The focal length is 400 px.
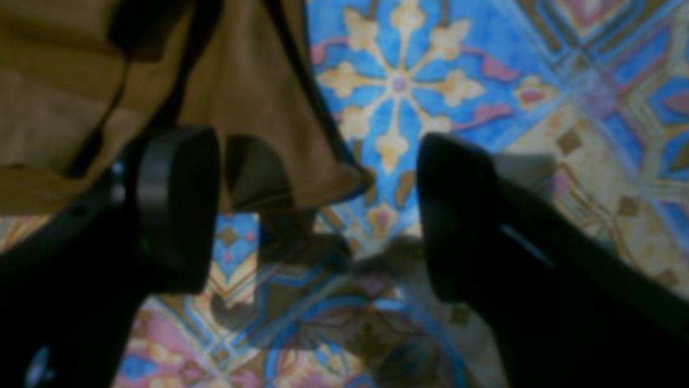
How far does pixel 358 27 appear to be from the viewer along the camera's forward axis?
0.148 metres

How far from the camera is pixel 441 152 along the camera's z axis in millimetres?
101

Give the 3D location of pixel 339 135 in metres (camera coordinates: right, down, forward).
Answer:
(-0.002, -0.023, 0.157)

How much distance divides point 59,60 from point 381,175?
0.125 m

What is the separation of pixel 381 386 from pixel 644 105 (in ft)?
0.504

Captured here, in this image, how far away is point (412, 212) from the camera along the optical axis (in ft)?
0.540

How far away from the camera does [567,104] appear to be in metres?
0.155

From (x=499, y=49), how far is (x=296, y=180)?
0.295 feet

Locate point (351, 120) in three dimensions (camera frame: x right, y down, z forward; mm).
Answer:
(2, -29, 156)

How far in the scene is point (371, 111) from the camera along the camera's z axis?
15.5 centimetres

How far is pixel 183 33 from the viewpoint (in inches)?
5.04

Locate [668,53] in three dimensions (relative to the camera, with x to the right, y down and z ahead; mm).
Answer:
(116, -51, 151)

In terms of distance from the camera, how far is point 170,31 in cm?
12.8

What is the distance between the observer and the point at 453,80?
153mm

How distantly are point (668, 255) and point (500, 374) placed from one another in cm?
8.2

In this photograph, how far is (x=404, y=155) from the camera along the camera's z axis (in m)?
0.159

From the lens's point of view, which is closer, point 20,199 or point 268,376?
point 20,199

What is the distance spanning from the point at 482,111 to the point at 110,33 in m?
0.136

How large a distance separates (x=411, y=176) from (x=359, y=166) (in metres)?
0.021
